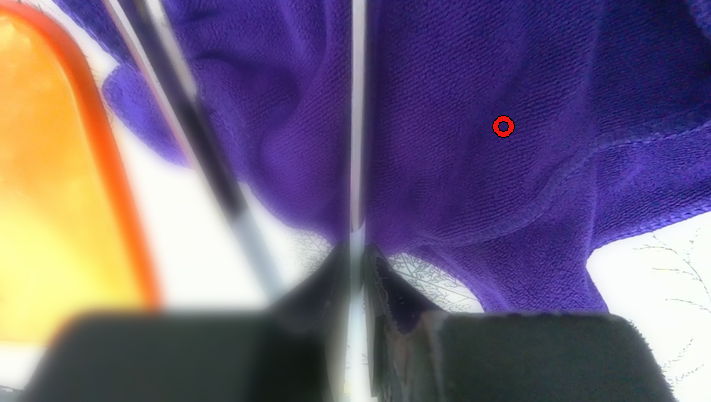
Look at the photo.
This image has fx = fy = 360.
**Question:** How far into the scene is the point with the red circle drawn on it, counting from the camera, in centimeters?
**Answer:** The point with the red circle drawn on it appears at a camera distance of 10.9 centimeters.

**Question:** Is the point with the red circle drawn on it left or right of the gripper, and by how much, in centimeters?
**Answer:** The sideways correction needed to align the end effector with the point with the red circle drawn on it is 4.4 centimeters to the right.

